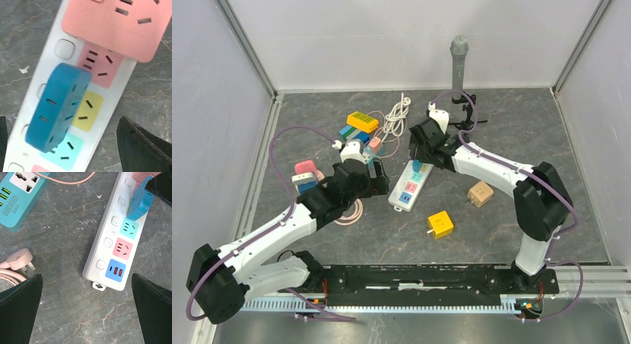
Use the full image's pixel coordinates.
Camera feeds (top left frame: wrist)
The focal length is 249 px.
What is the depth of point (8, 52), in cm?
25.7
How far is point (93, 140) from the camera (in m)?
0.219
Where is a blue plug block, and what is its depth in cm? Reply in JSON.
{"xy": [58, 107], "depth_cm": 16.2}
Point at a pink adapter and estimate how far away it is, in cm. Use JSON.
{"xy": [127, 4], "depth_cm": 14.4}
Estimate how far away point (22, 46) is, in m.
0.253
